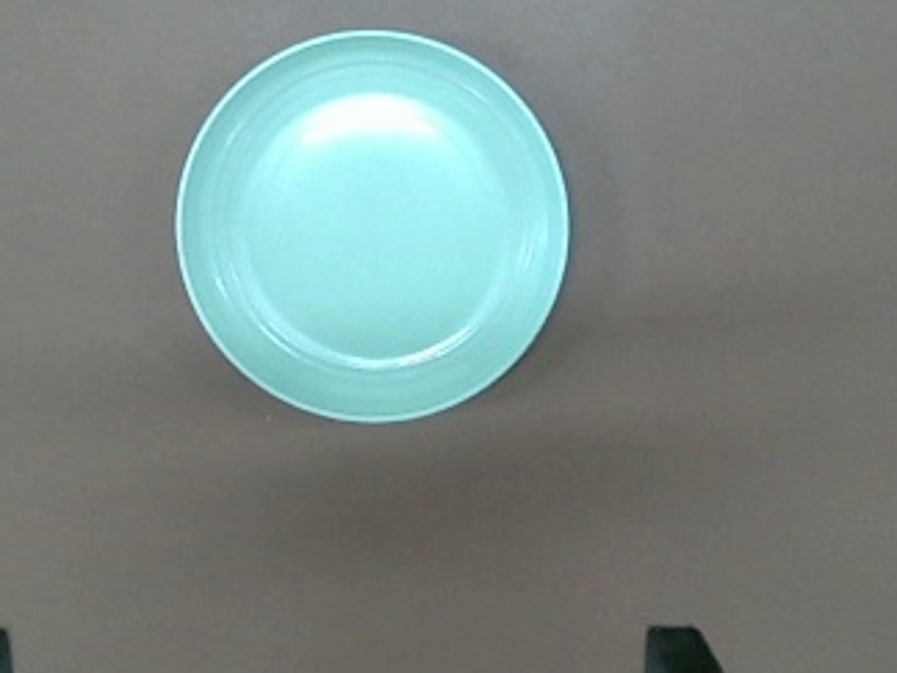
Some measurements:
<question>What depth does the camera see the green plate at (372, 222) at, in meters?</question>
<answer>~0.552 m</answer>
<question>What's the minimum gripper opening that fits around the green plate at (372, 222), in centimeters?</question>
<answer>~19.7 cm</answer>
